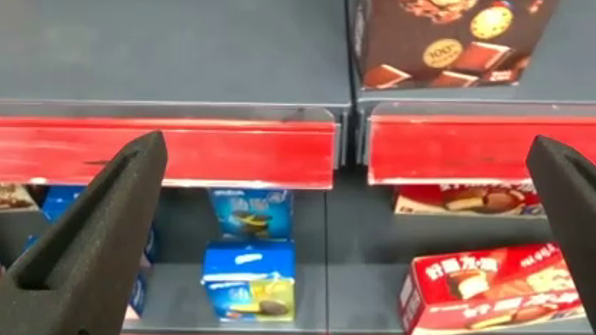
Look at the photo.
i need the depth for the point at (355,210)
68.4 cm
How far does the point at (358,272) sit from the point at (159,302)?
25.8 cm
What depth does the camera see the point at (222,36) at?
30.7 cm
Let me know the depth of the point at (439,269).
52.1 cm
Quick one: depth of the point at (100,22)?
31.6 cm
